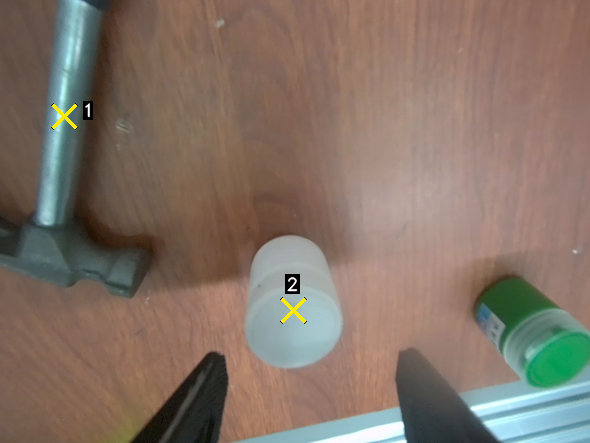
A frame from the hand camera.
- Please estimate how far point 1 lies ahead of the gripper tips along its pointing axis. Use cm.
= 1.9
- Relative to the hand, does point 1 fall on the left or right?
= left
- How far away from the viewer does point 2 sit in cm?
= 8.9
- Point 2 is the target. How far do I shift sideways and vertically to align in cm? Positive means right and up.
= -0.7, +1.8
